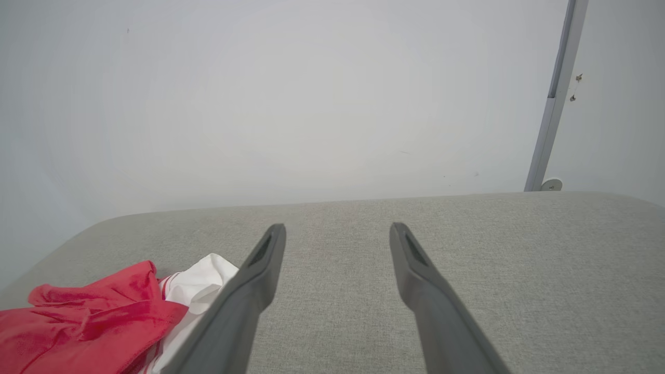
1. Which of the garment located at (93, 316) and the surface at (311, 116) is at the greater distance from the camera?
the surface at (311, 116)
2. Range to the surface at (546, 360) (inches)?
approximately 7.7 inches
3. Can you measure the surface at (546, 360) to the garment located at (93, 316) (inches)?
approximately 15.1 inches
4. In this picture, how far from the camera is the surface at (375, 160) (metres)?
approximately 0.555 metres
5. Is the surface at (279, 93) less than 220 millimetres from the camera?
no
